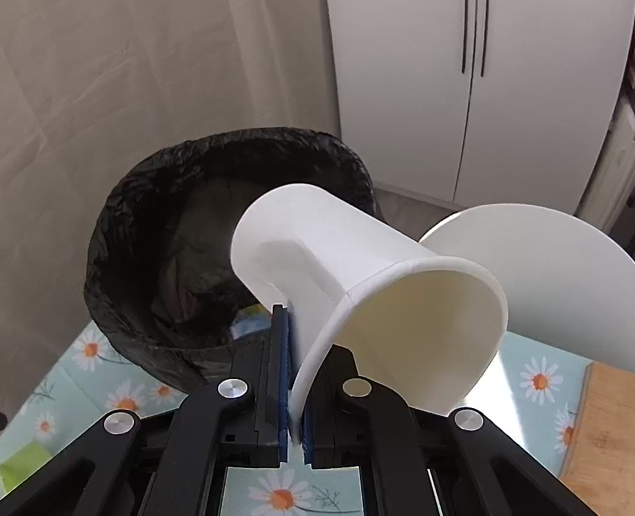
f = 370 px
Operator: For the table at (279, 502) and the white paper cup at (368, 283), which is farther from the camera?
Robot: The table.
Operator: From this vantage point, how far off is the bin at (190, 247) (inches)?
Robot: 16.2 inches.
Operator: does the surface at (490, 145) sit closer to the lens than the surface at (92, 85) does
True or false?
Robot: False.
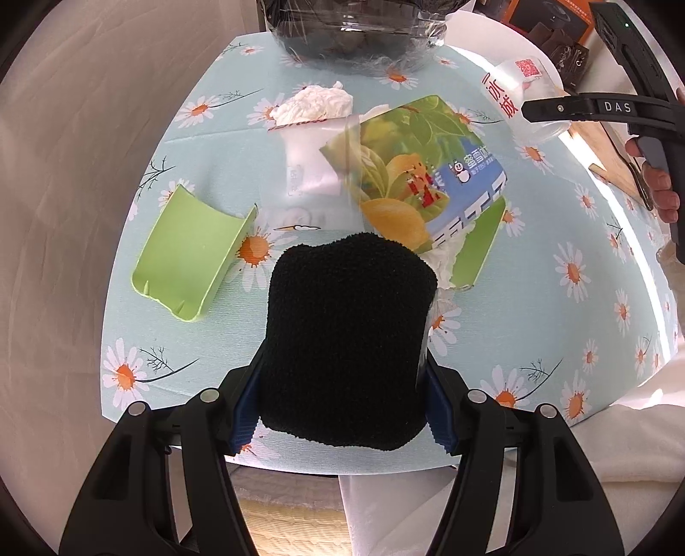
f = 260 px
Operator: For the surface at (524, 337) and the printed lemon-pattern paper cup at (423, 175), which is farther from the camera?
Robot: The surface at (524, 337).
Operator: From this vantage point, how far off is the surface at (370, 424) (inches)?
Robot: 3.0 inches.
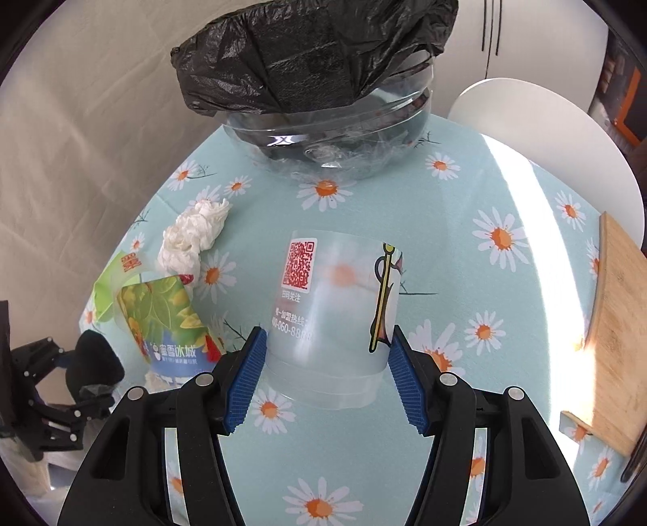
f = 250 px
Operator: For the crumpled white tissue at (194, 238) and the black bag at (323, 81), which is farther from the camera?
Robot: The crumpled white tissue.
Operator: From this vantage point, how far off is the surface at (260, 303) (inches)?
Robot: 8.5 inches.
